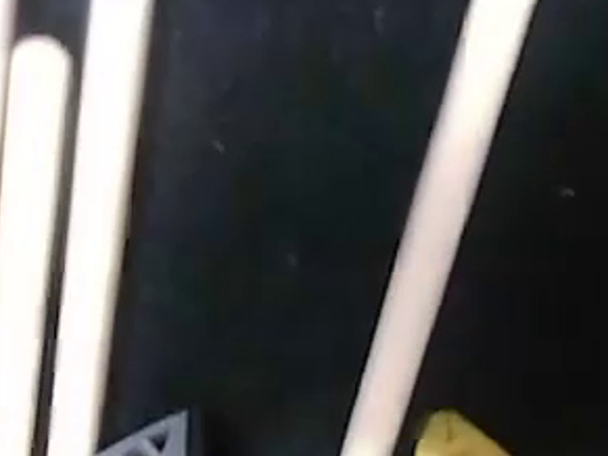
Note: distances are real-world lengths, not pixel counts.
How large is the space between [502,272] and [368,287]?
1.6 centimetres

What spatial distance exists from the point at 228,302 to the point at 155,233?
1.3cm

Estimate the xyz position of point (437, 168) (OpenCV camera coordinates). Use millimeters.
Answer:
(15, -7, 111)

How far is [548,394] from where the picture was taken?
0.405 ft

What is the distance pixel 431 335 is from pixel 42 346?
0.162 feet

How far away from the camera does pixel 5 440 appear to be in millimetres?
124

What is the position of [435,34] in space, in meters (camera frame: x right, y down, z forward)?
(0.014, -0.021, 0.106)

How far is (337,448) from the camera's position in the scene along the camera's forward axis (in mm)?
126

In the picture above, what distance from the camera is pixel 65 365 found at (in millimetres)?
120

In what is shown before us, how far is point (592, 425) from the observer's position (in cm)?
12.6

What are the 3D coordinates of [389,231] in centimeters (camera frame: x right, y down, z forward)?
(1.0, 0.0, 11.4)

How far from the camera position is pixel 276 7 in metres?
0.104

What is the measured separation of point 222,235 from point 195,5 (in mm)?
27

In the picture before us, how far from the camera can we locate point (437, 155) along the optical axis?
111 millimetres

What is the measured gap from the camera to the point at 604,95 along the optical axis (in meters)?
0.108

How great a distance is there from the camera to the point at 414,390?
0.123 meters

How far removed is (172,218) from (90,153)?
0.48 inches

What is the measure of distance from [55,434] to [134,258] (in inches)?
1.12
